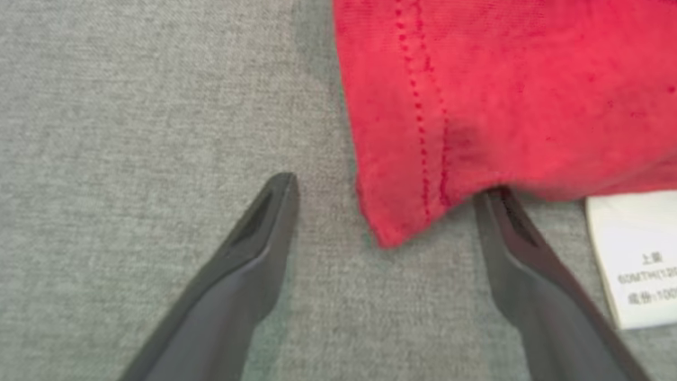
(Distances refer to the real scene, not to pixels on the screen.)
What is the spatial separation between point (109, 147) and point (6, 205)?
2.6 centimetres

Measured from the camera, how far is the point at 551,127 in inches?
3.69

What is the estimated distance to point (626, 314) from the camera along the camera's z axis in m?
0.10

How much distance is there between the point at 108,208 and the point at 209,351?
5.7 cm

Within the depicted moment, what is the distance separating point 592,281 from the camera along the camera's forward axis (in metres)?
0.10

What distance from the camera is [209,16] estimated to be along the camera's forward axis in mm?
128

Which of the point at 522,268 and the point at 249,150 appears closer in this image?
the point at 522,268

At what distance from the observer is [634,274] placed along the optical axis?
0.325 feet

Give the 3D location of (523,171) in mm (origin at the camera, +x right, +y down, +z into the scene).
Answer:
(41, -4, 93)

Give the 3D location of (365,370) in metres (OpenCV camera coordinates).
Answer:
(0.006, 0.039, 0.096)

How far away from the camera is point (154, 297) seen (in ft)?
0.33

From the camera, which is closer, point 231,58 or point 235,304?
point 235,304

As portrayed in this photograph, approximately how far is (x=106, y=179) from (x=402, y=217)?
72 mm

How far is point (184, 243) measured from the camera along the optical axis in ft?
0.34

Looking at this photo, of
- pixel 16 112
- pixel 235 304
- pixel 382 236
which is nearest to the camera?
pixel 235 304

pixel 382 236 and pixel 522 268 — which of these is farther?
pixel 382 236

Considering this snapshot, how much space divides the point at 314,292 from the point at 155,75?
72 millimetres

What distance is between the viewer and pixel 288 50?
0.403ft

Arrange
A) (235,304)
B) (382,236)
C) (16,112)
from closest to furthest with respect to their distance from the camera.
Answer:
(235,304), (382,236), (16,112)

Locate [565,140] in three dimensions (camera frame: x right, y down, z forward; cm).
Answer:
(5.1, -1.1, 9.4)

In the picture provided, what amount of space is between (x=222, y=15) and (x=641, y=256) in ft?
0.42

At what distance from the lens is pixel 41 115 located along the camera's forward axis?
11.7cm

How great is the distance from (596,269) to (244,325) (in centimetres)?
8.1
